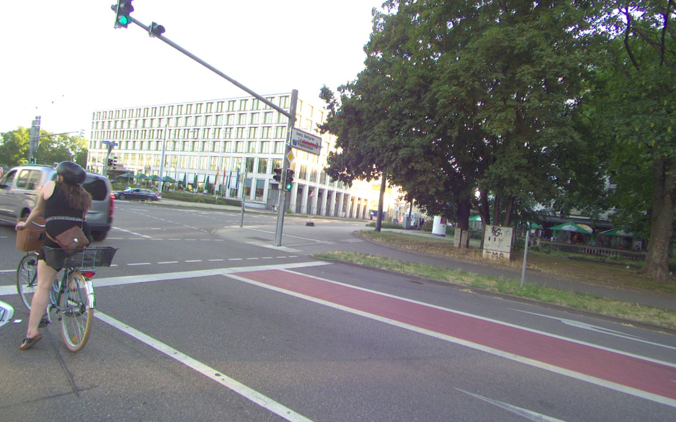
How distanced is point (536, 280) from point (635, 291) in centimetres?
329

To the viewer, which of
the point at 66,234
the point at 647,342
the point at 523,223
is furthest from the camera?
the point at 523,223

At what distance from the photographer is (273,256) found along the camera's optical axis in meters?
11.9

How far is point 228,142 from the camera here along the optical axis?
3050 inches

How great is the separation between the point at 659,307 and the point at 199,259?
518 inches

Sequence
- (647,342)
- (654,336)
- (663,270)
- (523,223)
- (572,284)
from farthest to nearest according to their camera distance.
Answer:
(523,223) → (663,270) → (572,284) → (654,336) → (647,342)

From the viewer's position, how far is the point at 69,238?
3.15 meters

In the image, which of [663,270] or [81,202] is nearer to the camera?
[81,202]

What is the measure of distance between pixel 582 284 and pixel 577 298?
3454mm

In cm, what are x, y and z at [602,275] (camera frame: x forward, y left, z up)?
(1432, -1082, -217)

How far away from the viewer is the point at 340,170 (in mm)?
20215

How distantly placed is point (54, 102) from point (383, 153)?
1864 centimetres

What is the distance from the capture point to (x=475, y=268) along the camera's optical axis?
46.6 ft

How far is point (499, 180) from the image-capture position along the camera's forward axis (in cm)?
1270

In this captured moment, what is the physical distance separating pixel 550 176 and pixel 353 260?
975 centimetres

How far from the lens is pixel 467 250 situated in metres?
18.1

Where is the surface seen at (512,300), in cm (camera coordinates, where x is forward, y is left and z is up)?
(917, -455, -204)

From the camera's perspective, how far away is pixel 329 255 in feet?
43.2

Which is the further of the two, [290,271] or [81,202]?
[290,271]

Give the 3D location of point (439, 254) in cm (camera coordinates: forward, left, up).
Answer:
(1649, -475, -158)

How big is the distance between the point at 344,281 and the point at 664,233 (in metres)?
14.1

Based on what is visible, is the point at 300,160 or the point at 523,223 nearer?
the point at 523,223

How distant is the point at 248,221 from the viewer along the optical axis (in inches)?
1056
